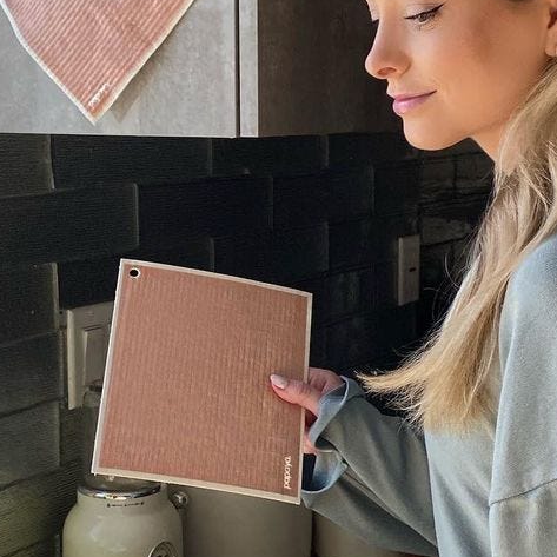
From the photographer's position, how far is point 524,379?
88 cm

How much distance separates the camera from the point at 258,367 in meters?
1.29

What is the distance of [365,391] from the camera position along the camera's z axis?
135 cm

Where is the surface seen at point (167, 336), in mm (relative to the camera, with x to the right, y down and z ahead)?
(-106, 55, 1254)

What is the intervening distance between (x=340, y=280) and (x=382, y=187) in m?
0.19

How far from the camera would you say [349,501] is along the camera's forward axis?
1.28 metres

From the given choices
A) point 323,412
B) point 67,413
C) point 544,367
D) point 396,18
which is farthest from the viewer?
point 67,413

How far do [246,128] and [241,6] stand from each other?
103 mm

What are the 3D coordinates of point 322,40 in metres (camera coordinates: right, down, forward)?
(0.04, -0.22, 1.21)

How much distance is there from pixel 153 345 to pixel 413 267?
102 cm

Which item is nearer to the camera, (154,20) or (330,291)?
(154,20)

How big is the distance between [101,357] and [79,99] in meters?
0.43

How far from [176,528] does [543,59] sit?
0.76 meters

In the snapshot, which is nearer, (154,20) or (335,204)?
(154,20)

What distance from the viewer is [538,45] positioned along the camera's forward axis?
1006 mm

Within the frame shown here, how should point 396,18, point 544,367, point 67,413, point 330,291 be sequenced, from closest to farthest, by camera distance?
point 544,367, point 396,18, point 67,413, point 330,291

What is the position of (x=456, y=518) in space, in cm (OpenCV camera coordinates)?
(14, 19, 104)

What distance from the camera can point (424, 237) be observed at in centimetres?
224

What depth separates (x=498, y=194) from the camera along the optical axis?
1.01m

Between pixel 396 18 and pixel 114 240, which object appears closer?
pixel 396 18

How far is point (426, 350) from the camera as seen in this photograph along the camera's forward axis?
3.46 ft

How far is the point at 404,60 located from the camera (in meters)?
1.03

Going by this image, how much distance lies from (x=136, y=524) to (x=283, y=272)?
0.52m
